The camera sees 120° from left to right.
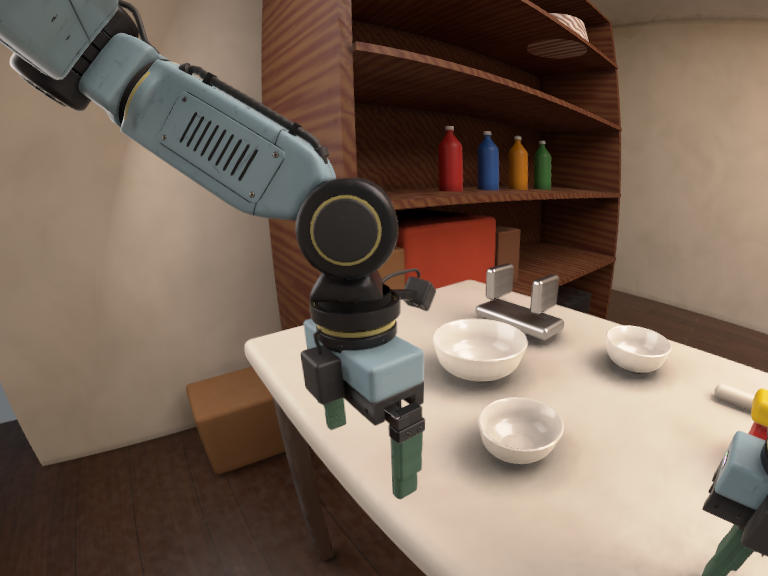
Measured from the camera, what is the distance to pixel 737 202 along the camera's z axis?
2005 mm

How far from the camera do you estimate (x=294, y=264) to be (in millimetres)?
1319

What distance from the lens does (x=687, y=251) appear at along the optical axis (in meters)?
2.509

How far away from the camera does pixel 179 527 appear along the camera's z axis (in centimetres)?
96.5

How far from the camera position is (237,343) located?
1593 millimetres

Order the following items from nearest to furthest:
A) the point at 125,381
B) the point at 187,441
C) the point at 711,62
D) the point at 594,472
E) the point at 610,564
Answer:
the point at 610,564, the point at 594,472, the point at 125,381, the point at 187,441, the point at 711,62

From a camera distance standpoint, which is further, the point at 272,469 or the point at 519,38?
the point at 519,38

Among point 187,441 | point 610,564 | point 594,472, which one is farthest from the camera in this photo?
point 187,441

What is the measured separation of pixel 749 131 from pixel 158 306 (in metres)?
4.214

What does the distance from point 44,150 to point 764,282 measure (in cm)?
465.4

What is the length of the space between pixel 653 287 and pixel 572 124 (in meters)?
1.995

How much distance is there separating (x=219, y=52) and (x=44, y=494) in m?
2.067

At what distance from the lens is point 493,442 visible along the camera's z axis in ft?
1.141

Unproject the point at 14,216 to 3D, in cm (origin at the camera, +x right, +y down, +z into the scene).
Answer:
(-143.4, -27.7, 88.5)

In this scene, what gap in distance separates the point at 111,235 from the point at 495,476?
1.509 metres

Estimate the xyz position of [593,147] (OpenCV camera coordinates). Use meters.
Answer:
(1.417, -0.950, 2.077)

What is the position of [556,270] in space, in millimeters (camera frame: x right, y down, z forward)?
(941, -95, 1850)

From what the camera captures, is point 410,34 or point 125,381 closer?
point 125,381

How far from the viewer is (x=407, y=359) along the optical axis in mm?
251

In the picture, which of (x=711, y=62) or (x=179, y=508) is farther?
(x=711, y=62)

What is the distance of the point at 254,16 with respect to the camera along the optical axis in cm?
124.7

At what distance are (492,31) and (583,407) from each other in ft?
6.006

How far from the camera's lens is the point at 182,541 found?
0.909m
